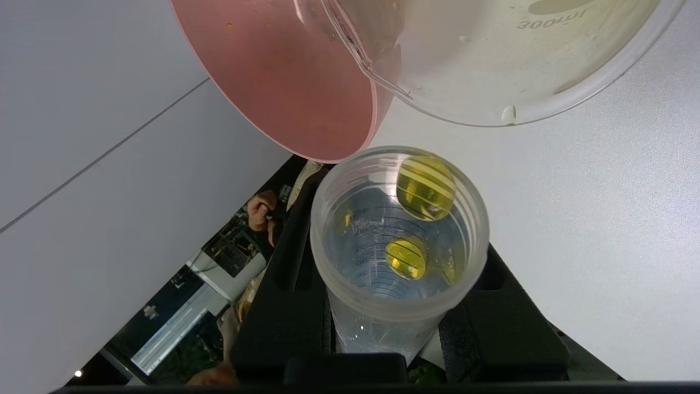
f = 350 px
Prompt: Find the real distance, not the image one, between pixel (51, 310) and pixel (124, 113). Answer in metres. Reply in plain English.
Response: Approximately 0.268m.

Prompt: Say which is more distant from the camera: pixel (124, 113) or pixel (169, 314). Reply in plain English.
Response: Pixel (169, 314), by depth.

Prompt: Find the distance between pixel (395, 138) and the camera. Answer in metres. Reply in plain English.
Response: I'd estimate 0.309m.

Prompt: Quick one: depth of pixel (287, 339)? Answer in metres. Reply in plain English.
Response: 0.067m or so.

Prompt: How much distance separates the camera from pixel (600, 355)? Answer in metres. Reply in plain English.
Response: Somewhere near 0.341m.

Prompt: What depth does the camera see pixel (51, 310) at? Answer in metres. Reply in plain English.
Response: Pixel (51, 310) sits about 0.409m away.

